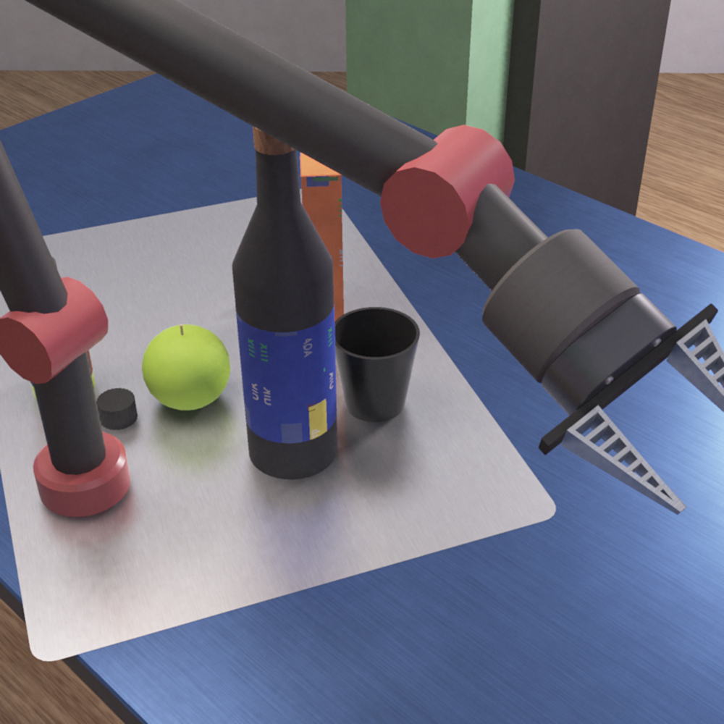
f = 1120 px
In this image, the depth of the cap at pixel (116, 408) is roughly 96.3 centimeters.
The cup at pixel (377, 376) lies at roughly 93.7 centimeters from the camera.
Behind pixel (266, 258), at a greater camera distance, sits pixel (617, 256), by 38.9 centimeters.
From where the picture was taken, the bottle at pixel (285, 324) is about 82.6 centimeters away.
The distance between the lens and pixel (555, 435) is 57.6 centimeters.
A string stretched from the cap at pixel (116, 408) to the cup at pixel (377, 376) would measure 22.8 centimeters.
